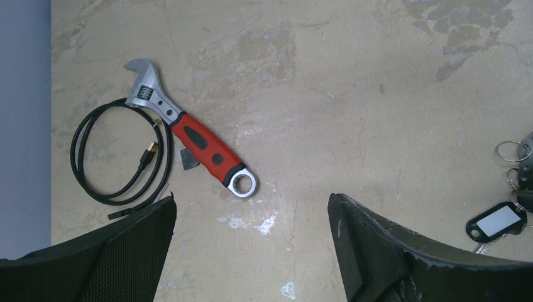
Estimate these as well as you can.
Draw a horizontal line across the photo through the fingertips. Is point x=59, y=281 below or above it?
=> In the photo, point x=59, y=281 is below the fingertips.
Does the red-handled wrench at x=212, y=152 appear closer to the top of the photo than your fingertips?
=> Yes.
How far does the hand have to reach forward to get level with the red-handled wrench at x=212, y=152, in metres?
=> 0.129 metres ahead.
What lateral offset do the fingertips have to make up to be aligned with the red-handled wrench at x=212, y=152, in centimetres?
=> Roughly 6.0 centimetres to the left for the red-handled wrench at x=212, y=152.
